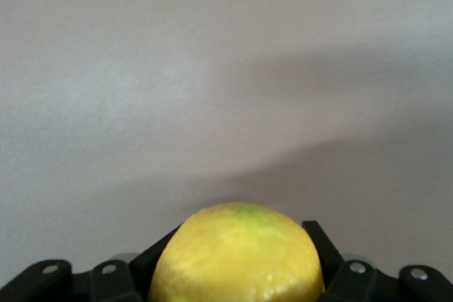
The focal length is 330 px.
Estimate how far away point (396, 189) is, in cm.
22.4
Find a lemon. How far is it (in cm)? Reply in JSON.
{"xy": [238, 258], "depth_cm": 9.9}
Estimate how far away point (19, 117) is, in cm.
20.9
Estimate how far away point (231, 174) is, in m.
0.219
